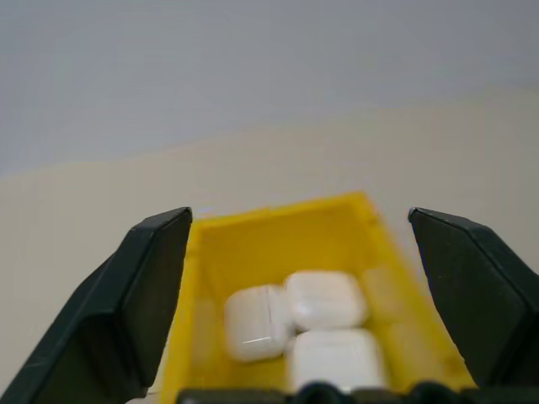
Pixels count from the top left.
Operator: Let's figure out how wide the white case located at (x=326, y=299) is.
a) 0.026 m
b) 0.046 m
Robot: b)
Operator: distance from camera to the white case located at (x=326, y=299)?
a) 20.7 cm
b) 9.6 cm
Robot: a)
